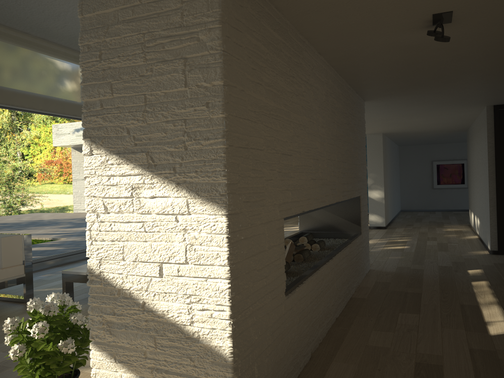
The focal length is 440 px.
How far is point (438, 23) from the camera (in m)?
2.407
